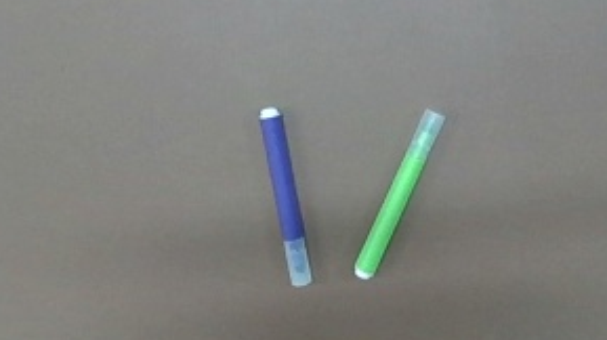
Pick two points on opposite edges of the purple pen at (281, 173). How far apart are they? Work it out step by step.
Real span ≈ 13.5 cm
Opposite edges: (269, 107), (303, 286)
Span in the image = √((303 − 269)² + (286 − 107)²) = 182 px
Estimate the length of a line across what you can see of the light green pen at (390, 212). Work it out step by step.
Real span ≈ 13.2 cm
Opposite edges: (361, 278), (436, 112)
Span in the image = √((436 − 361)² + (278 − 112)²) = 182 px
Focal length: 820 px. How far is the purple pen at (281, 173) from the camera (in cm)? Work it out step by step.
Depth = focal length × real span / span in the image = 820 × 13.5 / 182 = 60.8 cm
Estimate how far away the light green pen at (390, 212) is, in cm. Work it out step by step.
Depth = focal length × real span / span in the image = 820 × 13.2 / 182 = 59.5 cm
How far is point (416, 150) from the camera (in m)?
0.577
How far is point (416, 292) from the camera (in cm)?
59.8
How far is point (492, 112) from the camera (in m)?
0.572
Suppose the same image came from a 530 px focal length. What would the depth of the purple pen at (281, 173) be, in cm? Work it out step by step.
Depth = focal length × real span / span in the image = 530 × 13.5 / 182 = 39.3 cm
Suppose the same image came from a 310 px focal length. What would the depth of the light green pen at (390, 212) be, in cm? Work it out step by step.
Depth = focal length × real span / span in the image = 310 × 13.2 / 182 = 22.5 cm
